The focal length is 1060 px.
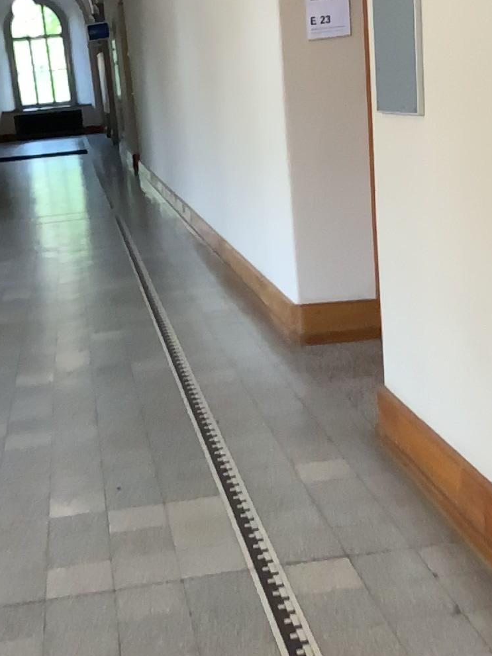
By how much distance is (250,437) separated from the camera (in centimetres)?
421

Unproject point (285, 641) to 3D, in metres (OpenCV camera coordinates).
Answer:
(0.10, 0.80, 2.69)

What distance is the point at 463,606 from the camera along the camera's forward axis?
2803 millimetres

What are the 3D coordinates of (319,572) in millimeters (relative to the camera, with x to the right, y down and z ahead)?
(214, 708, 3055)

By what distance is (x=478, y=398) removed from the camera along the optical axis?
305 cm

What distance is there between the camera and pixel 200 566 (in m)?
3.15

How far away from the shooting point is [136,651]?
2.69 meters

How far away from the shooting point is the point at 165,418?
14.9 ft

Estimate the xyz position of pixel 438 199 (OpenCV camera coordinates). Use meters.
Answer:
(0.58, -0.38, 3.21)

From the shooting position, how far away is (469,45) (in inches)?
111

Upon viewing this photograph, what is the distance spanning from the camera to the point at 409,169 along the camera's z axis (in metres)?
3.44

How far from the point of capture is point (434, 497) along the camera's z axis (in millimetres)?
3404
